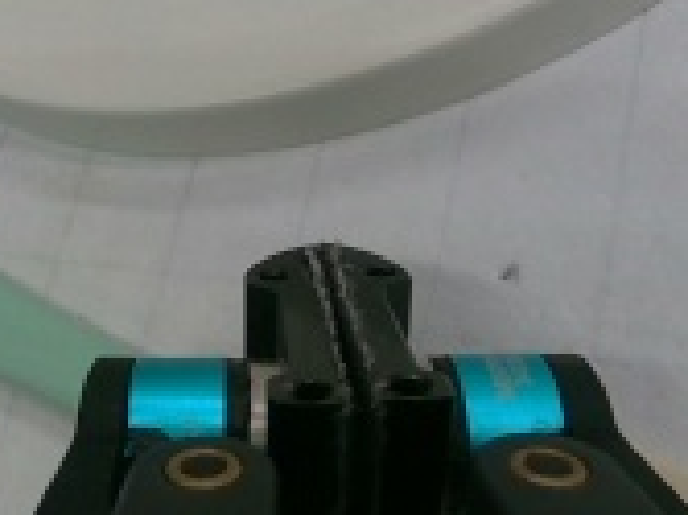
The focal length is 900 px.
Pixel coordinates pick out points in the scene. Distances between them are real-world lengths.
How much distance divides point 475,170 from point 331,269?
1.10 inches

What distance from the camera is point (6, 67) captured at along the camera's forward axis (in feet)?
0.438

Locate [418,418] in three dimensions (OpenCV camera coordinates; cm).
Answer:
(0.6, 1.3, 7.4)

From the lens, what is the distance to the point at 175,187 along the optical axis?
0.424ft

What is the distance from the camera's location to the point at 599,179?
0.359 feet

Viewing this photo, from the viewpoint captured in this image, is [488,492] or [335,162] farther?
[335,162]

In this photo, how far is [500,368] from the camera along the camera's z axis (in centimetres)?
8.2

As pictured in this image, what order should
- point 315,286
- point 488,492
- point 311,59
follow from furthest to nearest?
point 311,59 → point 315,286 → point 488,492

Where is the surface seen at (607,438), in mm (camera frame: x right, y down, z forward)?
(22, 16, 79)

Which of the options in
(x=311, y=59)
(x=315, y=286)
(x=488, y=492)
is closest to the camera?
(x=488, y=492)

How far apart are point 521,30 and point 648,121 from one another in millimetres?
18

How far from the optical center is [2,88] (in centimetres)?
13.4

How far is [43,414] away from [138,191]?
3.5 cm

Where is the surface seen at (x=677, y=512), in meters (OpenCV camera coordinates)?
(0.026, 0.020, 0.074)

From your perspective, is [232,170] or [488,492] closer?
[488,492]

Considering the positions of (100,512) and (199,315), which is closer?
(100,512)

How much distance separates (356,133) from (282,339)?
4.4cm

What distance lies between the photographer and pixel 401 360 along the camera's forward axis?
7.9 cm

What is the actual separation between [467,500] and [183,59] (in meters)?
0.074

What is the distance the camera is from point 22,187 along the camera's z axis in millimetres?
139

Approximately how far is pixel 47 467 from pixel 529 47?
3.25 inches

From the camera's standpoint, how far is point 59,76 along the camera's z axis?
0.424 ft

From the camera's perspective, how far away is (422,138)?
0.390 ft
